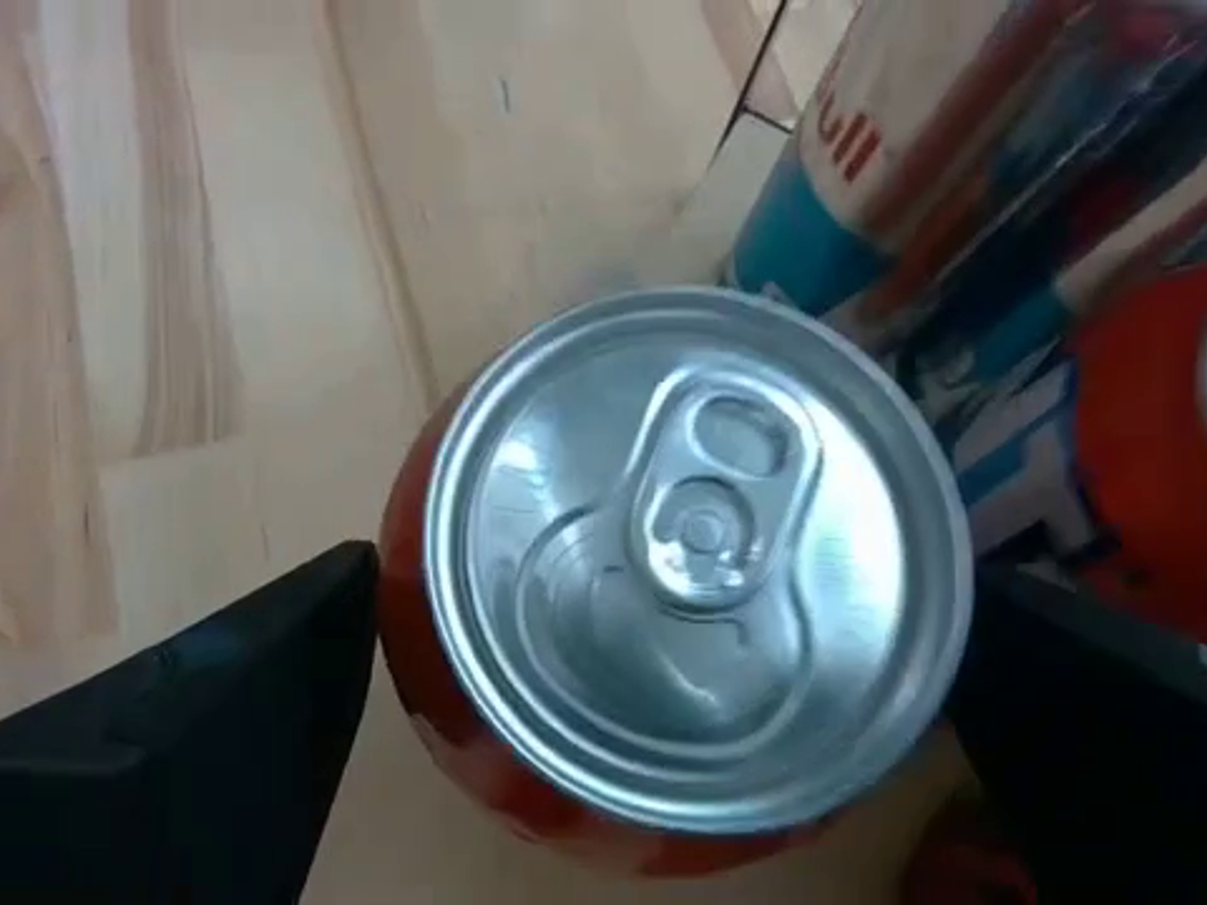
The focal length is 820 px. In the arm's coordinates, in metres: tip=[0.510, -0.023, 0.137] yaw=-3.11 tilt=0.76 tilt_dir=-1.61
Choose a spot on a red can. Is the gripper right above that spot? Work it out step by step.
Red can: pixel (695, 592)
Going straight down, the gripper lands at: (665, 584)
Error right in the picture ≈ -0.002 m
Error up in the picture ≈ -0.008 m
Picture right, in the arm's axes = (cos(yaw), sin(yaw)) = (cos(-3.11), sin(-3.11)) = (-1.000, -0.032)
Picture up, in the arm's axes = (-sin(yaw), cos(yaw)) = (0.032, -1.000)
Move = error right * picture right + error up * picture up = -0.002 * (-1.000, -0.032) + (-0.008) * (0.032, -1.000) = (0.002, 0.008) m
New position = tip + move = (0.510, -0.023) + (0.002, 0.008) = (0.512, -0.015) m
Distance to move = sqrt(0.002^2 + 0.008^2) = 0.008 m
Lined up (within 0.02 m)? 0.008 < 0.02, so yes
